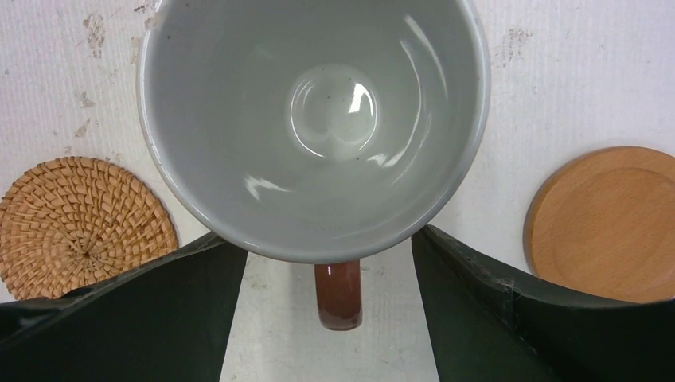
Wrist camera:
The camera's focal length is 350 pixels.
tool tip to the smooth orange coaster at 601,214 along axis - 2.1 centimeters
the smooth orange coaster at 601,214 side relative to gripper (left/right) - Right
